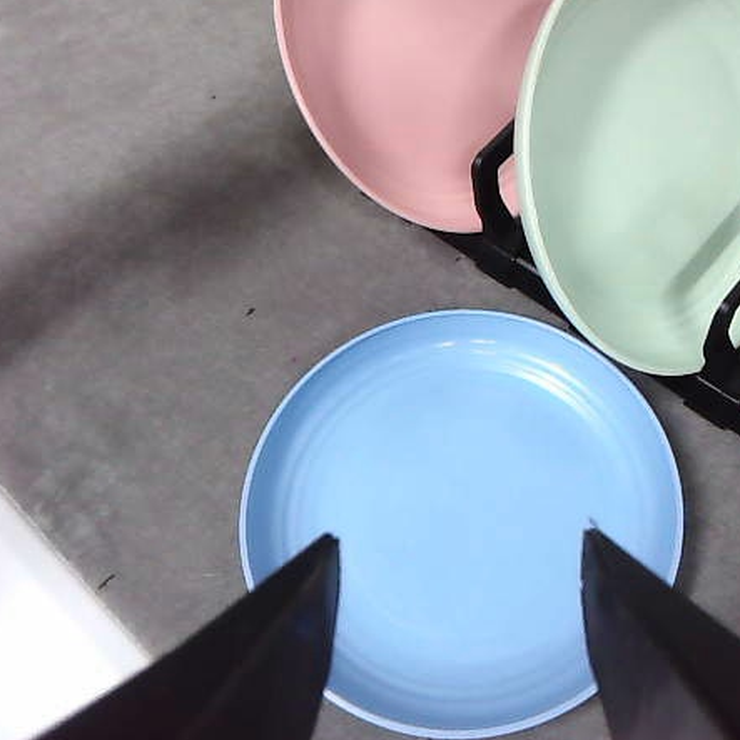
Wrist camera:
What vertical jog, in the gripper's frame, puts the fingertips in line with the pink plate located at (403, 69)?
Up by 7.9 centimetres.
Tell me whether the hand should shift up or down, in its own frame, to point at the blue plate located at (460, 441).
Down.
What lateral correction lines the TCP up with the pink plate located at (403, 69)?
Left by 2.9 centimetres.
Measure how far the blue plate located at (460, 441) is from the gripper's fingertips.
Approx. 25.4 centimetres.
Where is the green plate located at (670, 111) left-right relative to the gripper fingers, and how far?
Right by 10.4 centimetres.
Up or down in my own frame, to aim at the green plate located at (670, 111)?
Up.
